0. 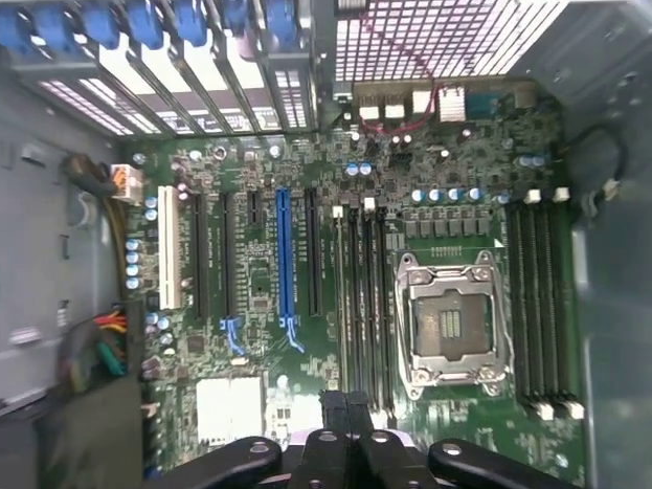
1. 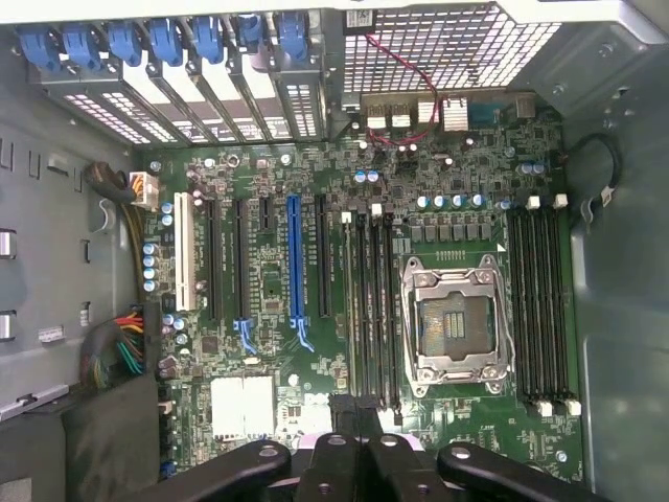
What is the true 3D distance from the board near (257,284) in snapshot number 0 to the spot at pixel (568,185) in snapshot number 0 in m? Looks like 0.234 meters.
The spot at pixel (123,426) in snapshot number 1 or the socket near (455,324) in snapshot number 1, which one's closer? Should be the spot at pixel (123,426) in snapshot number 1.
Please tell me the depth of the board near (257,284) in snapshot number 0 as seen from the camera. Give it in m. The board near (257,284) in snapshot number 0 sits about 0.295 meters away.
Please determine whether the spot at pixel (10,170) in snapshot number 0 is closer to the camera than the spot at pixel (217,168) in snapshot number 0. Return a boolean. True
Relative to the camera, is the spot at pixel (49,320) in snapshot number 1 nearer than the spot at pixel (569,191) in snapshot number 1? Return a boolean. True
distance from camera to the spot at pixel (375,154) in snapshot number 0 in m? Approximately 0.297 meters.
